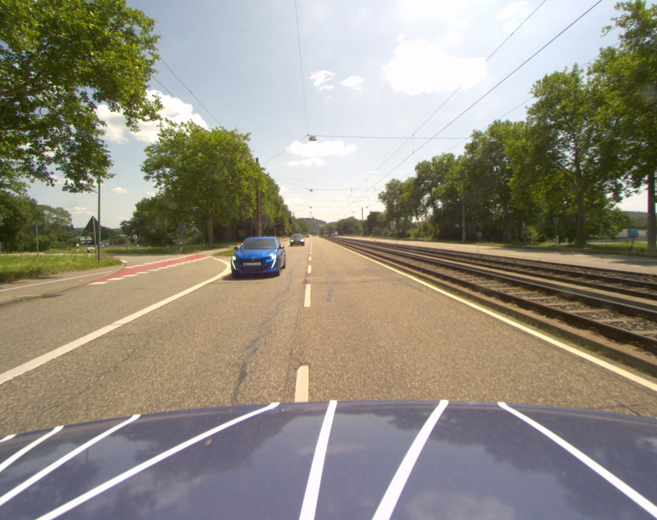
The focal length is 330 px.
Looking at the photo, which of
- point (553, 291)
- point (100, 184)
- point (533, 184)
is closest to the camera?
point (553, 291)

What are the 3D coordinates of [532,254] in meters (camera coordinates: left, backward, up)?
(-15.76, -25.13, 0.49)

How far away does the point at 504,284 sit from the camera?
11.0m

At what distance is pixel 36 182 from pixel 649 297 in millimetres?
23295

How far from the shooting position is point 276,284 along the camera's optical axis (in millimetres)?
10820

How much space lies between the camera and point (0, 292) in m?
10.7

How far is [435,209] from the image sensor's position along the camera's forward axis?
67.8m

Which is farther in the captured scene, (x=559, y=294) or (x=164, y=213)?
(x=164, y=213)

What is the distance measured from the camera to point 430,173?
69394mm

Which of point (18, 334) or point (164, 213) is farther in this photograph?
point (164, 213)

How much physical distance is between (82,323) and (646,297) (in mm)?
13444

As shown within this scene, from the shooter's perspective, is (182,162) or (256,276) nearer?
(256,276)

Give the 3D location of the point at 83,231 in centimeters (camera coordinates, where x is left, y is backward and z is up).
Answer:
(1542, -2089, 182)

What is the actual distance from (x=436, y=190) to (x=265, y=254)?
56242 millimetres

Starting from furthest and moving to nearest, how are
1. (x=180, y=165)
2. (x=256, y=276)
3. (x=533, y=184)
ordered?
1. (x=180, y=165)
2. (x=533, y=184)
3. (x=256, y=276)

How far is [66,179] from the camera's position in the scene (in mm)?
15151

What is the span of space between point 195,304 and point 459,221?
190 feet

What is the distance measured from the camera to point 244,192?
41.4 meters

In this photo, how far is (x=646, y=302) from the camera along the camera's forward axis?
27.1ft

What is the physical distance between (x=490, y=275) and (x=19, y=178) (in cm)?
2196

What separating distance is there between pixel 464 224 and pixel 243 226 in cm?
4610

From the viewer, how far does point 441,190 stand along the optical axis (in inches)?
2423

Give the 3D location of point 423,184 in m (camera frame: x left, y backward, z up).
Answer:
(-21.28, -71.98, 16.97)
